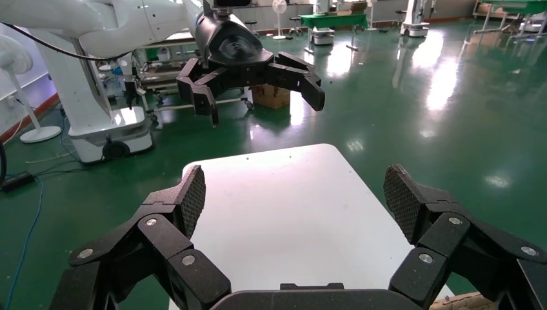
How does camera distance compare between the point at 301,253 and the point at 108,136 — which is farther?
the point at 108,136

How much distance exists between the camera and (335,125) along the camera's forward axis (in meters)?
2.82

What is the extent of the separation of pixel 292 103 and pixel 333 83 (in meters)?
0.88

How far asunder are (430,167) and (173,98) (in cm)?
300.3

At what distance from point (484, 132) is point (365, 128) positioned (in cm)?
110.0

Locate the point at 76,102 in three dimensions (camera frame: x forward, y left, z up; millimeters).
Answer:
(2045, 1464, 409)

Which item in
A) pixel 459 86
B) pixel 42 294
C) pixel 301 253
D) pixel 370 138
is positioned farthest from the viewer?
pixel 459 86

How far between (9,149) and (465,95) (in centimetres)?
492.7

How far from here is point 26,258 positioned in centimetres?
156.8

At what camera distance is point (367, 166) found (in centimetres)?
222.9

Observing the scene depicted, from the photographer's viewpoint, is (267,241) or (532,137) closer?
(267,241)

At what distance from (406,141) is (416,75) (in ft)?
6.66

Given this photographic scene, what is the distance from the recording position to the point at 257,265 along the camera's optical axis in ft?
2.11

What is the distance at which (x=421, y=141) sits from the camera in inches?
99.30

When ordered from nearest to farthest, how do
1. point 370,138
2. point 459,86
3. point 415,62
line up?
point 370,138 → point 459,86 → point 415,62

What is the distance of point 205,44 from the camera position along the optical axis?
1.195ft

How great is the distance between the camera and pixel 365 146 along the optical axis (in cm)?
247.9

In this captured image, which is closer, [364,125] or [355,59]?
[364,125]

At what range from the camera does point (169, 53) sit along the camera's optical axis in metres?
3.66

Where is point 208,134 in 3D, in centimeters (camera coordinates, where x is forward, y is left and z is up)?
(273.1, 65.2, 22.8)

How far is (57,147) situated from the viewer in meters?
2.62

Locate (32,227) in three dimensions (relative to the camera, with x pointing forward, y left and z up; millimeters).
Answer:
(1770, 1546, -441)

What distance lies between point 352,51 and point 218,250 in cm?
545.5
